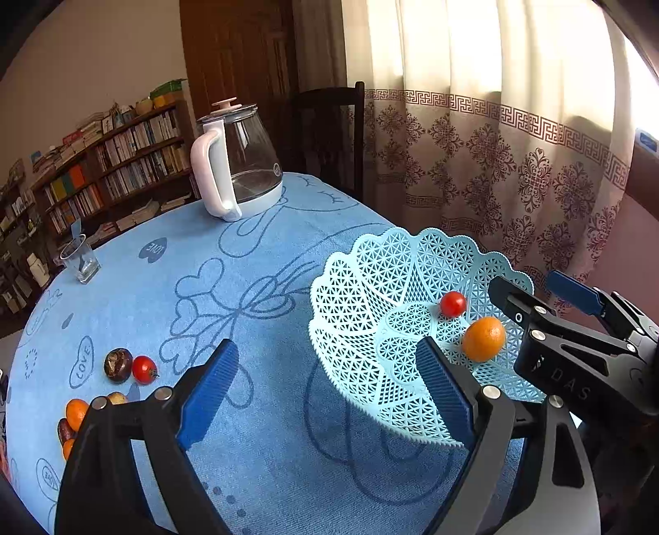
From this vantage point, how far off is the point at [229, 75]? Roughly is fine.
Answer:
53 in
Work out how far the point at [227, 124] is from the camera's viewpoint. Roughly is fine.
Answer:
13 in
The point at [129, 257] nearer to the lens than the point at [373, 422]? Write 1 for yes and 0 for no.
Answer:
0
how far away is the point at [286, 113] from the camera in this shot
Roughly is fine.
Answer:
66 in
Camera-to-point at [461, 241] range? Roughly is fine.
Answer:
10 in
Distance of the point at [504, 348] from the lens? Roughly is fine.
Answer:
7 in
